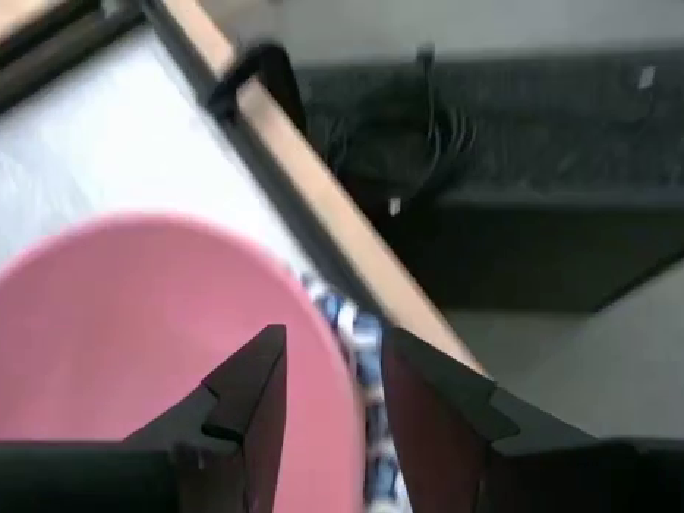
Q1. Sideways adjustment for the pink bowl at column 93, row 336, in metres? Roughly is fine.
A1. 0.09 m left

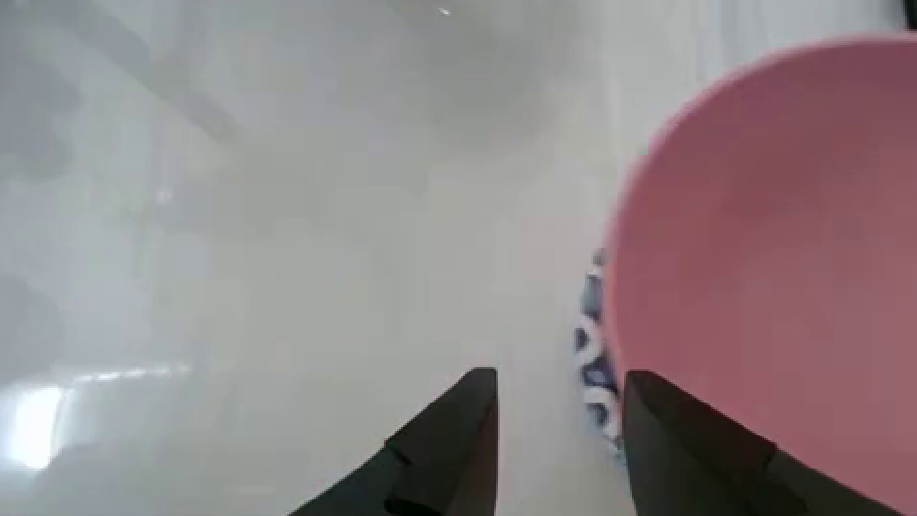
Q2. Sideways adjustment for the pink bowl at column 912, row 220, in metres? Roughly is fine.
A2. 0.13 m right

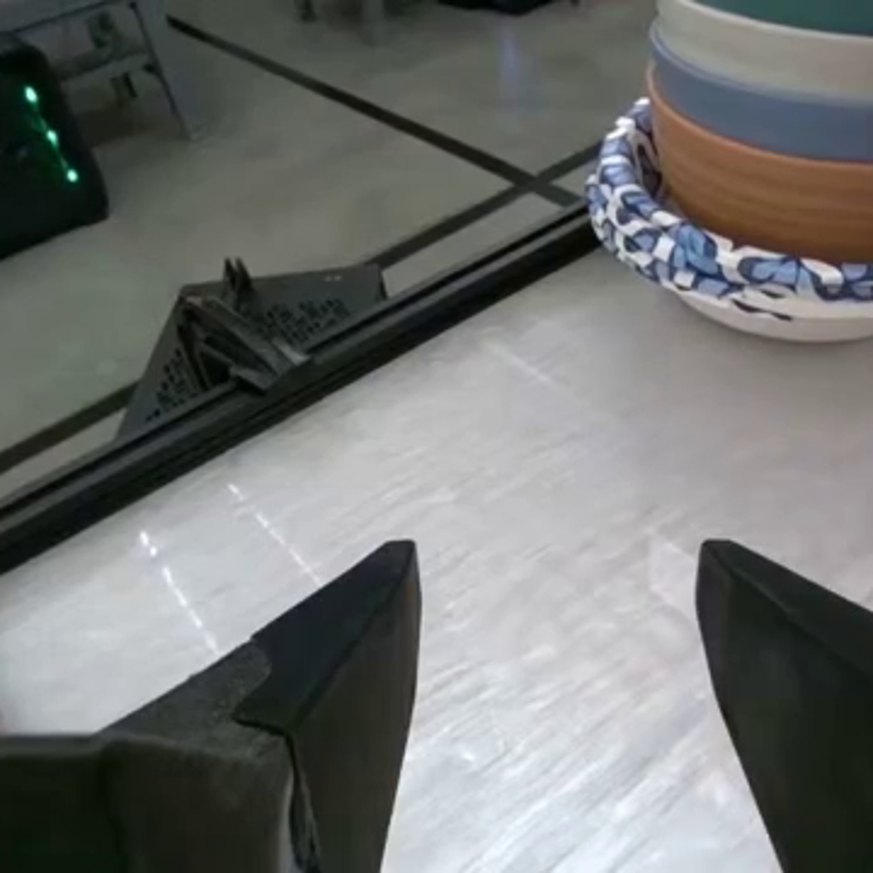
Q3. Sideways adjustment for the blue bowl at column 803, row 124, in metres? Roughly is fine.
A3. 0.09 m right

